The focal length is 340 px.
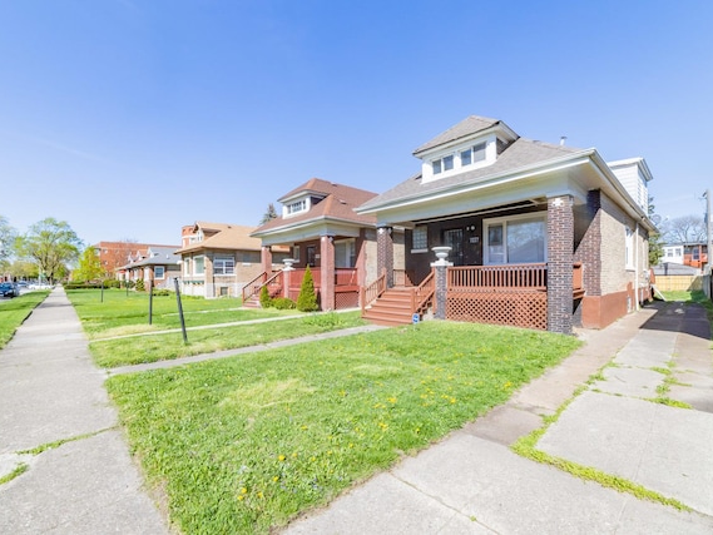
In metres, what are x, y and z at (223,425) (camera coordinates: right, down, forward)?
(-1.35, 1.60, 3.42)

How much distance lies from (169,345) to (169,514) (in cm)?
640

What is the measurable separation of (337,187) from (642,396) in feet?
57.5

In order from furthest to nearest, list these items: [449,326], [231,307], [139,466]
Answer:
[231,307] → [449,326] → [139,466]

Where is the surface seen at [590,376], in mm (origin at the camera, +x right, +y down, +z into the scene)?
(3618, 1683, 5185)

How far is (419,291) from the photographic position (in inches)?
434

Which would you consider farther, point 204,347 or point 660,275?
point 660,275

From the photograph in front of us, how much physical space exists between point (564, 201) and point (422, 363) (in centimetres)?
612

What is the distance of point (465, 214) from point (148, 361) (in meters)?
10.5

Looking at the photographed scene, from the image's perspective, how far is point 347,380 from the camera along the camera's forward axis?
4801mm

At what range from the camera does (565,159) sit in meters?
8.05

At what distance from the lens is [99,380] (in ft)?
17.6

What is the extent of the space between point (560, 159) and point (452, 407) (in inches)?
281

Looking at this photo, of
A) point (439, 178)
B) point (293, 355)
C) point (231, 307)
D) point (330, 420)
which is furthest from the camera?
point (231, 307)

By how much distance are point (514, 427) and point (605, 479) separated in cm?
96

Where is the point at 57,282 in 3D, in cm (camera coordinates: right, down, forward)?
(-6993, 351, 7862)

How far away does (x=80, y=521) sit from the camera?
7.07 ft

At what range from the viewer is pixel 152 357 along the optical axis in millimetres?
6632

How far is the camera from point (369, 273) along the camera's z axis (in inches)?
648

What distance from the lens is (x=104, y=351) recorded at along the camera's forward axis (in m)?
7.29

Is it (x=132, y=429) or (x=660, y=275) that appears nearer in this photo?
(x=132, y=429)

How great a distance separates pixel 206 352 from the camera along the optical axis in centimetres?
709
